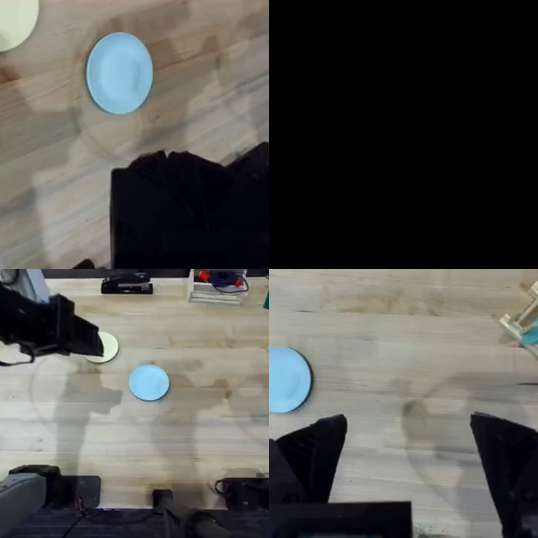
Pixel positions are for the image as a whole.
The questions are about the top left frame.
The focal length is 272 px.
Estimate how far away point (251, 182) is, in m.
0.16
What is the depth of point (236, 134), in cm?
58.3
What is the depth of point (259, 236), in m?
0.11
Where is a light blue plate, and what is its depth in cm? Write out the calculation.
Position in the image: (119, 71)
Endpoints: (119, 32), (119, 113)
Span in the image = 113 - 32 = 81 px
Real span: about 11.4 cm
Distance from the camera = focal length * real span / span in the image = 272 * 11.4 / 81 = 38.3 cm
